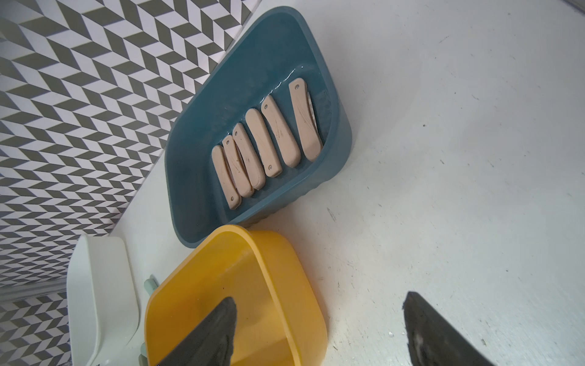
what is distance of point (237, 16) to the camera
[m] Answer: 0.340 m
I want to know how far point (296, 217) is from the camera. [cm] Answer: 23.3 cm
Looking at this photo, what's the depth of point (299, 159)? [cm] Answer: 24.3 cm
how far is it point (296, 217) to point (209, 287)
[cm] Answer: 17.2 cm
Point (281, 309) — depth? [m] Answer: 0.166 m
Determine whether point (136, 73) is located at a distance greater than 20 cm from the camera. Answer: yes
